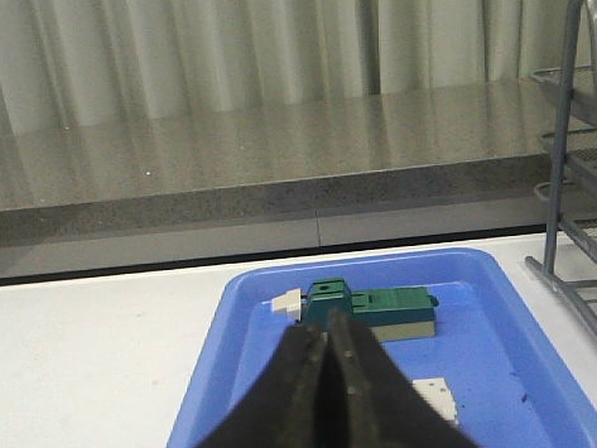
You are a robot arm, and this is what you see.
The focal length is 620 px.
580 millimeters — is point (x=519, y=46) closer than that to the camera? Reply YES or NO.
NO.
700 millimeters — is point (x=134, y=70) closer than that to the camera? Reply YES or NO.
NO.
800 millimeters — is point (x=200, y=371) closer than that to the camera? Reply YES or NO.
YES.
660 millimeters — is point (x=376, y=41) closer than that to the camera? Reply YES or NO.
NO.
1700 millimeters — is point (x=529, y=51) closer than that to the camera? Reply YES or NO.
YES.
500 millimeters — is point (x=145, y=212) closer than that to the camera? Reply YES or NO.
NO.
